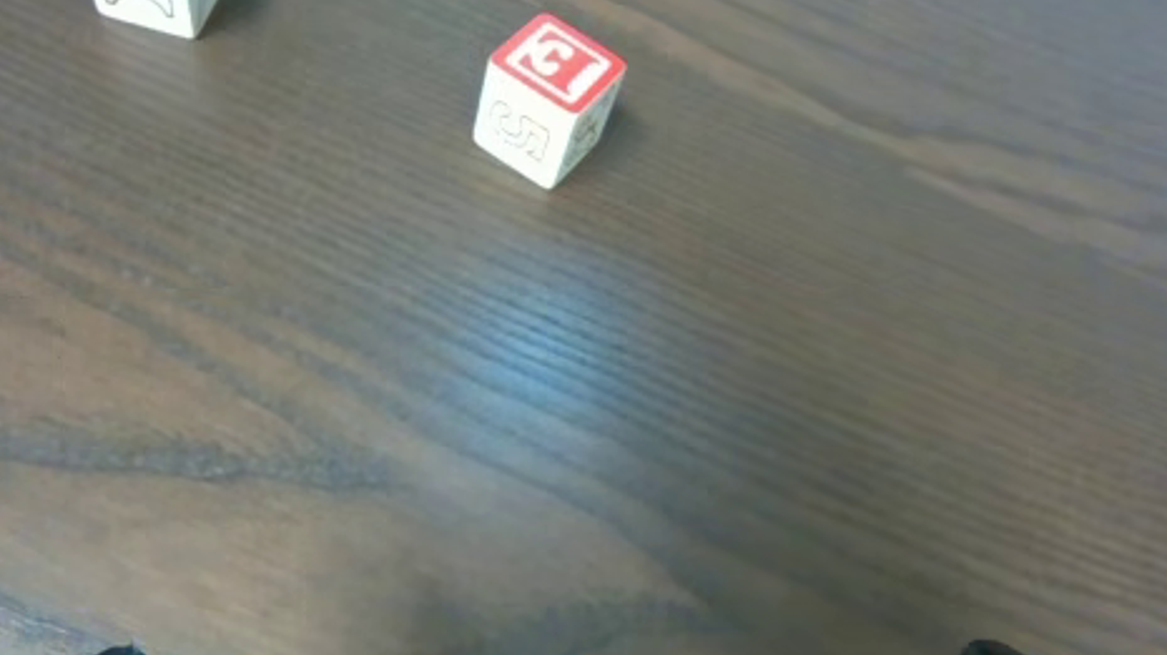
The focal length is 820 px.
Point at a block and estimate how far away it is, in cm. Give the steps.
Pixel: (555, 76)
Opposite edges: (503, 162), (585, 35)
Apparent size = sqrt((585 - 503)^2 + (162 - 35)^2) = 151 px
True size ≈ 4.1 cm
Depth = focal length * true size / apparent size = 820 * 4.1 / 151 = 22.3 cm
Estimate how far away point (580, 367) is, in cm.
21.8
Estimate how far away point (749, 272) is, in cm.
24.6
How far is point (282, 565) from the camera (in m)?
0.179
